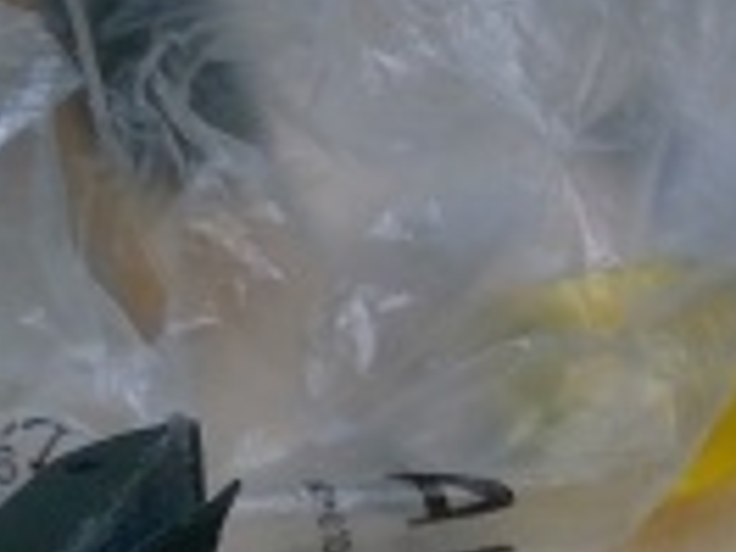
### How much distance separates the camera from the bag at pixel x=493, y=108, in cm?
22.8 centimeters.

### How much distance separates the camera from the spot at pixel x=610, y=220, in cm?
21.8 centimeters.

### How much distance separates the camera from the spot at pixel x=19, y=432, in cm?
15.8 centimeters.

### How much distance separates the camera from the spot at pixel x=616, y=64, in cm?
23.3 centimeters.

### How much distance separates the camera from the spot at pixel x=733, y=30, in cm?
22.4 centimeters.

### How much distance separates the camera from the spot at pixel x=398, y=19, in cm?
22.9 centimeters.

